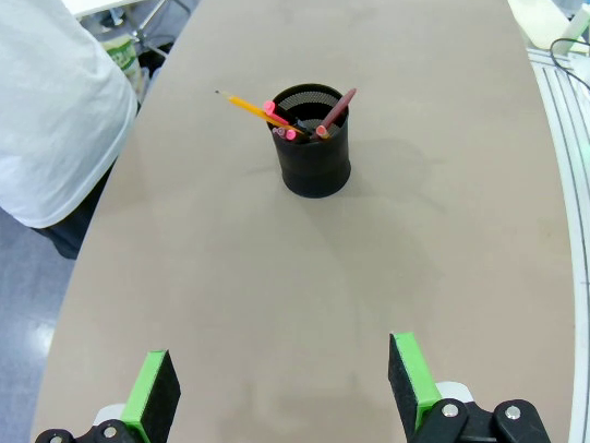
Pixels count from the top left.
Question: How far back from the lens is pixel (239, 286)? Roughly is fine.
Answer: 42 cm

Question: Distance of the holder at (313, 143) from the lens? Roughly is fine.
Answer: 37 cm

Question: Tell me the distance from the viewpoint to pixel (137, 45). Roughly is fine.
Answer: 207 cm

Question: Depth of pixel (465, 308) from the viewer? Roughly is fine.
Answer: 37 cm

Question: Is pixel (23, 237) nearer to the point the photo was taken from than pixel (292, 320)?
Answer: no

Question: How far is pixel (38, 100) from me, looking through this camera? Roughly is fine.
Answer: 49 cm

